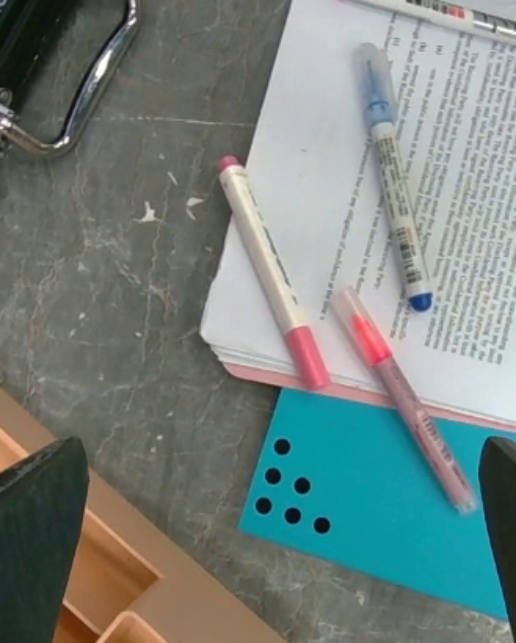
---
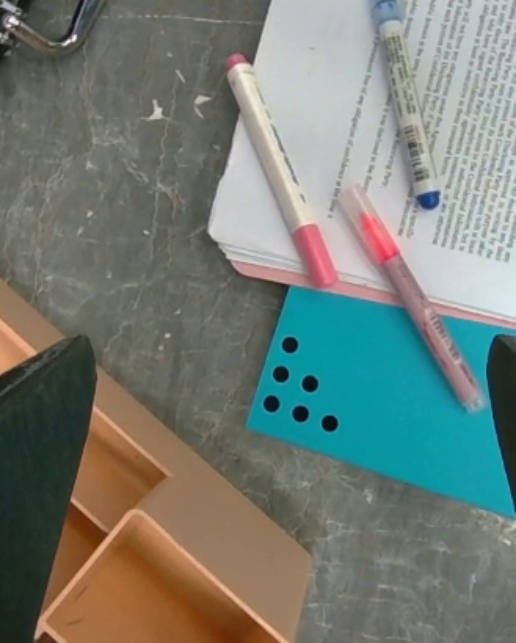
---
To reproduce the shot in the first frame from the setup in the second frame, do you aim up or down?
Up.

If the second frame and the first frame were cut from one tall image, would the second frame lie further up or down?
Down.

